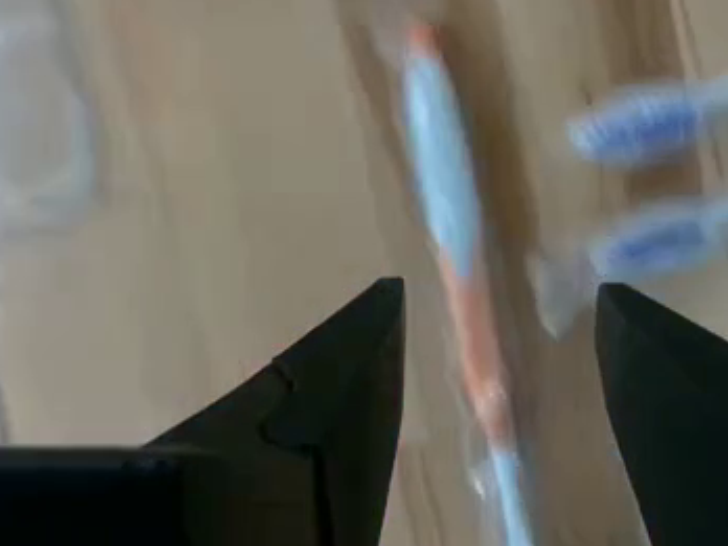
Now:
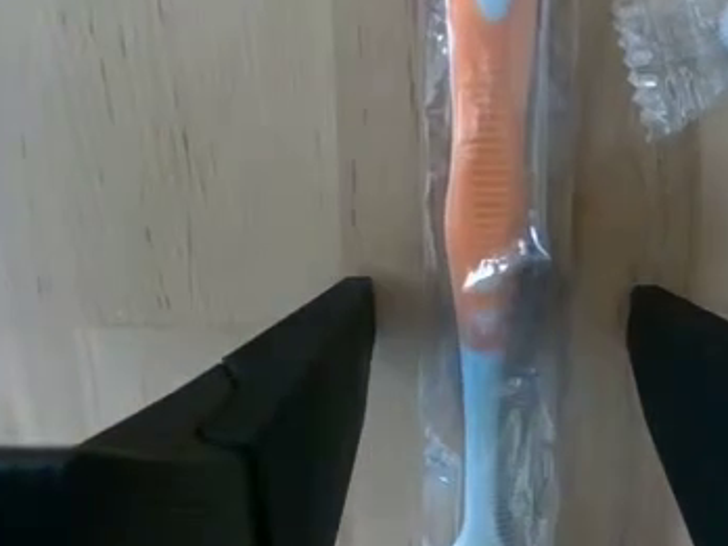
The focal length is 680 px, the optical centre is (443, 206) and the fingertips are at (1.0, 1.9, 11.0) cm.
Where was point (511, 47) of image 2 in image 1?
[477, 294]
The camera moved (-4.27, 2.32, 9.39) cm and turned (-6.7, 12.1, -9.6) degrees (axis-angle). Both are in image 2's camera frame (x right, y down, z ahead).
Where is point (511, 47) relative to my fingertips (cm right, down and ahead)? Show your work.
In image 1: (477, 294)
Lens distortion: small
Without the rotation = (477, 294) rotated by (6.7, -12.1, 9.6) degrees = (325, 207)
Disparity in x = 325 - 511 = -186 px
Pixels from centre = 325 - 443 = -118 px
Depth = (focal length · move right - pixels from centre · move ahead) / disparity = (680 · (-4.27) - (-118) · 9.39) / (-186) = (-2903.6 - (-1108.02)) / (-186) = -1795.58 / (-186) = 9.7 cm
Right of the camera = (x - centre x) · depth / focal length = (511 - 443) · 9.7 / 680 = 1.0 cm
Down from the camera = (y - centre y) · depth / focal length = (47 - 206) · 9.7 / 680 = -2.3 cm
Offset = (right, down, depth) - fingertips = (1.0, -2.3, 9.7) - (1.0, 1.9, 11.0) = (0.0, -4.2, -1.3) cm
Is that point where the fingertips would close? no
